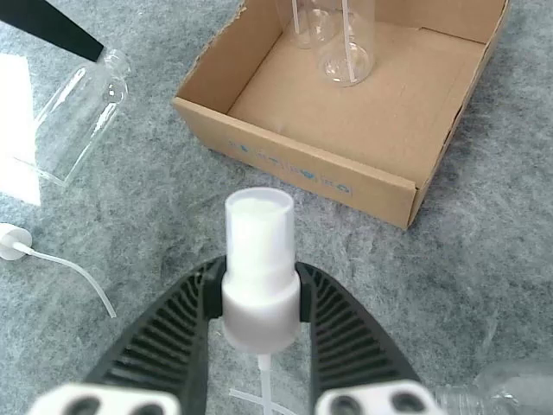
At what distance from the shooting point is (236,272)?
115mm

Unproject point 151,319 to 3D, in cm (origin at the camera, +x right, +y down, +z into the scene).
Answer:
(-3.3, 2.8, 9.8)

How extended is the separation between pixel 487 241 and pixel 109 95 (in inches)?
13.00

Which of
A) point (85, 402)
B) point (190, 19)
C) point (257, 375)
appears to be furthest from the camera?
point (190, 19)

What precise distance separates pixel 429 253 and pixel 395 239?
21 millimetres

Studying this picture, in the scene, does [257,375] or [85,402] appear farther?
[257,375]

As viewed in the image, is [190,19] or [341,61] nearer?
[341,61]

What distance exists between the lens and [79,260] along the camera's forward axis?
0.283 metres

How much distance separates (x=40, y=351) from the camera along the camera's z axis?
0.258 metres

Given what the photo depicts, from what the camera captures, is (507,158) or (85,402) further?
(507,158)

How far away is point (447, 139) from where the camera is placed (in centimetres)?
22.6

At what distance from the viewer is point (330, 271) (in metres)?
0.241

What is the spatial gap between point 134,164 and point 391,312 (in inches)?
8.81

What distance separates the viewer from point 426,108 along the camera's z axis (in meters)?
0.277

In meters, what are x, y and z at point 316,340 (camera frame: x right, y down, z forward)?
(0.008, 0.032, 0.096)

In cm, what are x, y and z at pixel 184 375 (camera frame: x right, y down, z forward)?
(-2.1, 3.6, 8.3)

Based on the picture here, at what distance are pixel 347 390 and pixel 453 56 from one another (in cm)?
28.5

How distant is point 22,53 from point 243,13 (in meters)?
0.291

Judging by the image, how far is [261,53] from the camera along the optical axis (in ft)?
1.035

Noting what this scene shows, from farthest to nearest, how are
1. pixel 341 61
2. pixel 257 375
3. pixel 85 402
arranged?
pixel 341 61
pixel 257 375
pixel 85 402

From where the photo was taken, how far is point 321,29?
0.281 meters

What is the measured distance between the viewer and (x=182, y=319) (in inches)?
3.90
